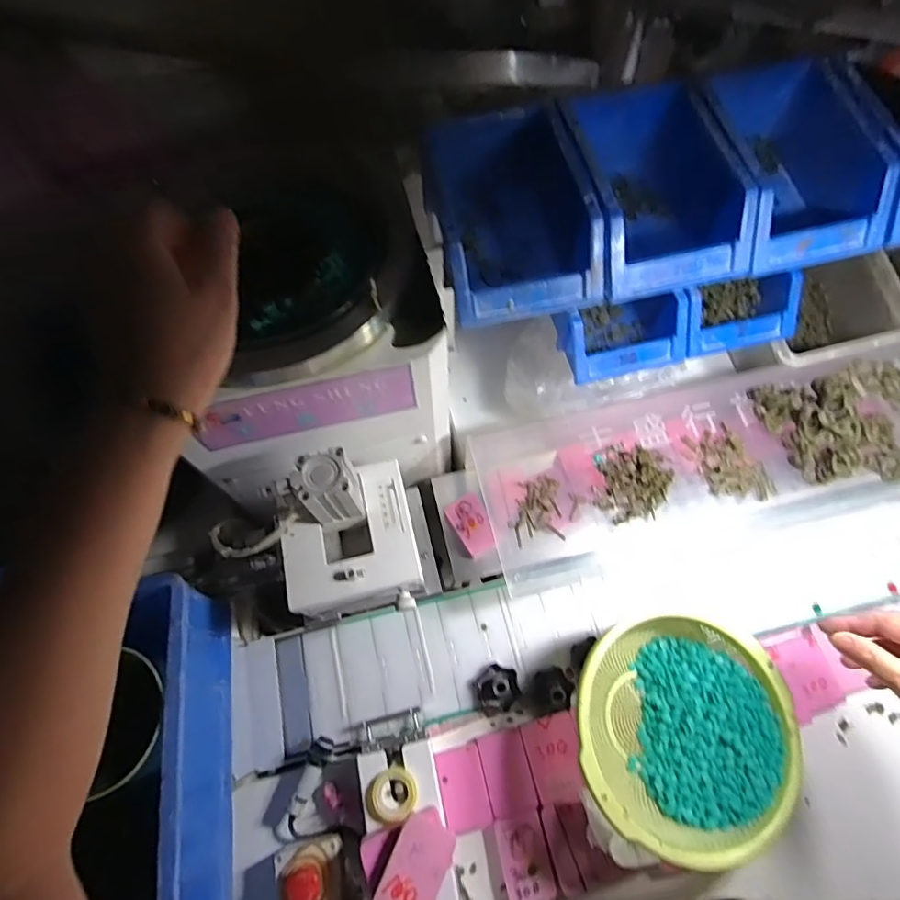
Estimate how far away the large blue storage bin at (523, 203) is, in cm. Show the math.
Edge pixels: (491, 113), (532, 317)
True size ≈ 18.2 cm
Apparent size = sqrt((532 - 491)^2 + (317 - 113)^2) = 208 px
Focal length ≈ 520 px
Distance = focal length * true size / apparent size = 520 * 18.2 / 208 = 45.5 cm
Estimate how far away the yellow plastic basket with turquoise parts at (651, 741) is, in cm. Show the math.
Edge pixels: (688, 614), (688, 870)
True size ≈ 23.4 cm
Apparent size = 870 - 614 = 256 px
Distance = focal length * true size / apparent size = 520 * 23.4 / 256 = 47.5 cm
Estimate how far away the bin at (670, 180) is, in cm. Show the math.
Edge pixels: (642, 88), (693, 287)
True size ≈ 18.3 cm
Apparent size = sqrt((693 - 642)^2 + (287 - 88)^2) = 205 px
Distance = focal length * true size / apparent size = 520 * 18.3 / 205 = 46.4 cm
